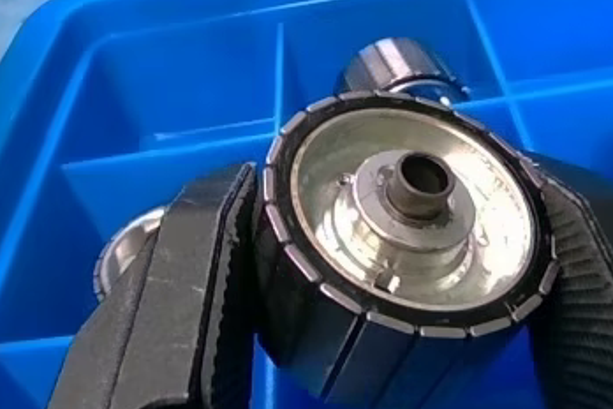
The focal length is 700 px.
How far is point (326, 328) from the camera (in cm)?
7.4
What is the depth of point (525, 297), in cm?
7.5
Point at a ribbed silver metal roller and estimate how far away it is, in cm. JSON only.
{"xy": [407, 249], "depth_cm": 7.4}
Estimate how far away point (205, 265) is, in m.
0.07
